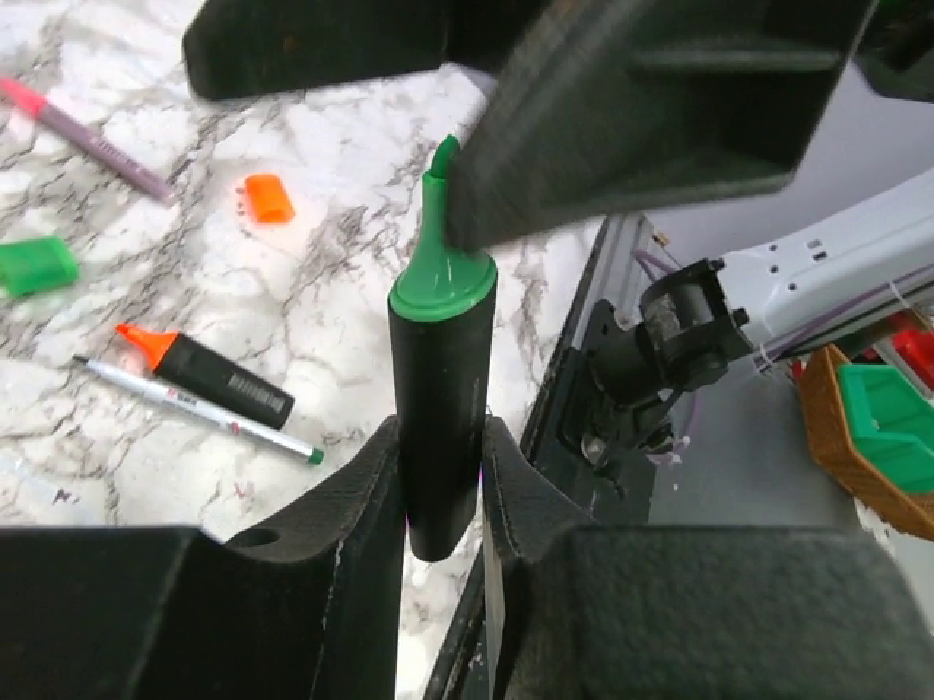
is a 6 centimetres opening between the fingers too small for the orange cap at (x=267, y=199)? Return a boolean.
False
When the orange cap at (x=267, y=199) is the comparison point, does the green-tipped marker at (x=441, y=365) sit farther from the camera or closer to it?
Closer
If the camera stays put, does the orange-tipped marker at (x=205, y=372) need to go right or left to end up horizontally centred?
Right
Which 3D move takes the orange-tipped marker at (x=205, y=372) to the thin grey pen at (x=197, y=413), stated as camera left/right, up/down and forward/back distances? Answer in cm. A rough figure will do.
0 centimetres to the left; 2 centimetres down; 0 centimetres back
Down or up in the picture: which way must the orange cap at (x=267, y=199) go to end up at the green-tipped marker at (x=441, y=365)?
Down
